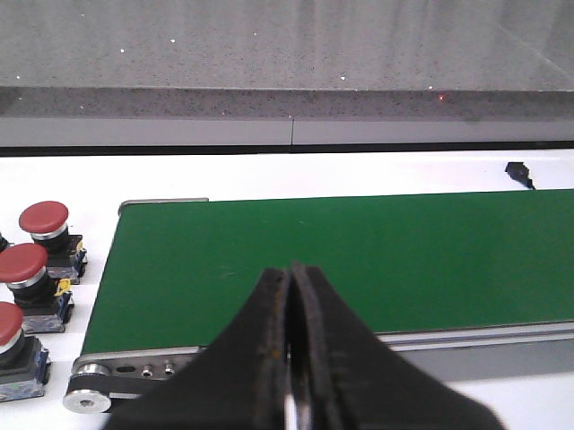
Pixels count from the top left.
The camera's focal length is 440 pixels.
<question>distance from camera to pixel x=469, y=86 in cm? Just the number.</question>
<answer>56.2</answer>
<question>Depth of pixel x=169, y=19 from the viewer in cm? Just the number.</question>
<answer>70.4</answer>
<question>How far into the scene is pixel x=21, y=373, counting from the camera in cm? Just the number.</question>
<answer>31.0</answer>
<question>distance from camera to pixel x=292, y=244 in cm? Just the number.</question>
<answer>36.7</answer>
